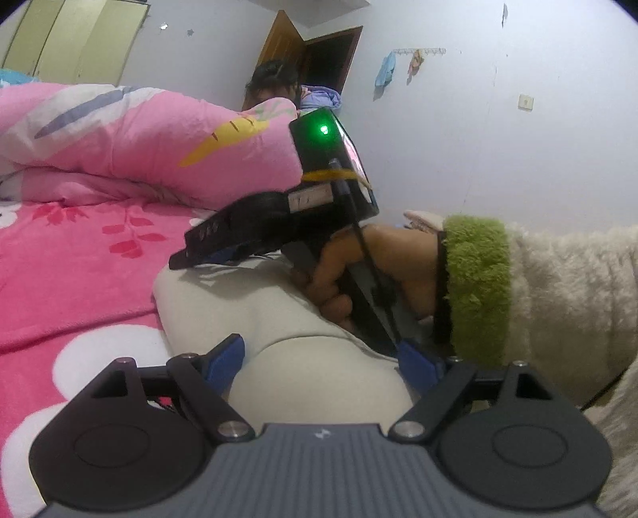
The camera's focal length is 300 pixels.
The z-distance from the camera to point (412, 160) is 164.6 centimeters.
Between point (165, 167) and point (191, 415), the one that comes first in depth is point (191, 415).
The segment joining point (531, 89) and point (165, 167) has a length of 174.0 centimeters.
